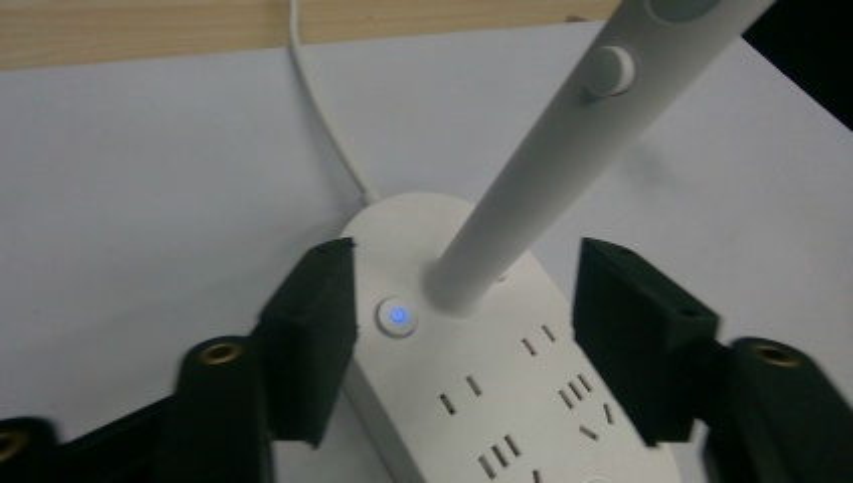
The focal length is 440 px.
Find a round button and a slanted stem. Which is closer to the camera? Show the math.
Round button: pixel (397, 314), depth ≈ 16.4 cm
Slanted stem: pixel (564, 151), depth ≈ 10.5 cm
Depths: 10.5 < 16.4
Answer: slanted stem
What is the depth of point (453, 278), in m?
0.158
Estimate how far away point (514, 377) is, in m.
0.168
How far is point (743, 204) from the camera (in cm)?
35.0
